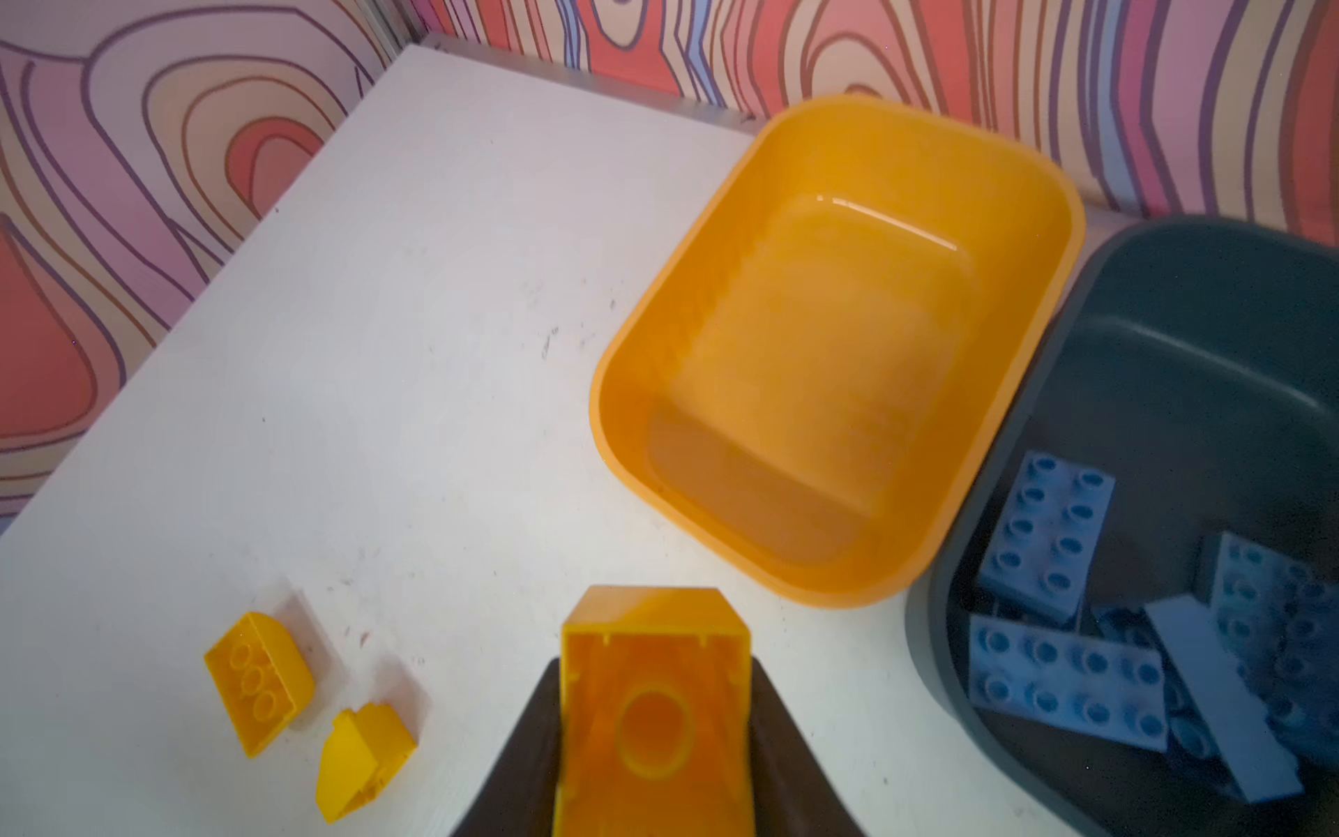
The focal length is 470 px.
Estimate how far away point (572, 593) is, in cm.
26.3
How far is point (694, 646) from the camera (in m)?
0.074
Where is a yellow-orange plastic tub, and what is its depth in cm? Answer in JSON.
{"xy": [816, 358], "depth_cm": 28.2}
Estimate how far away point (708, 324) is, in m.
0.299
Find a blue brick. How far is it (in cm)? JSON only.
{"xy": [1039, 553], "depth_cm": 19.5}
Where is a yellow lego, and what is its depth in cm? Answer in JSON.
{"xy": [262, 675], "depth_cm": 25.6}
